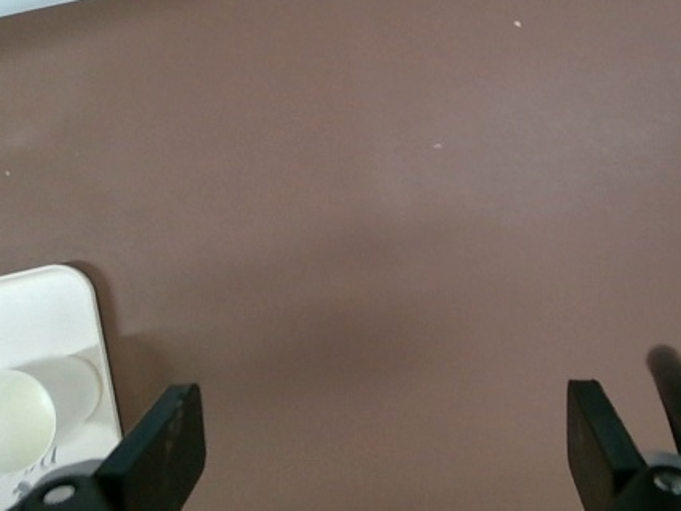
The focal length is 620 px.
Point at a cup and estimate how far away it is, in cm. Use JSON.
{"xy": [2, 419], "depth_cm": 47.8}
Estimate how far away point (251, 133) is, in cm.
54.2
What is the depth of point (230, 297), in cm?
53.6
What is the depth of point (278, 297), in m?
0.535
